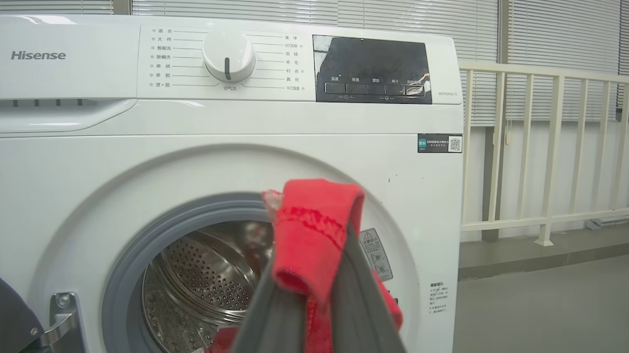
For the dial at (227,48), the width is five centimetres.
Judging by eye, the dial at (227,48) is twenty-eight centimetres from the camera.
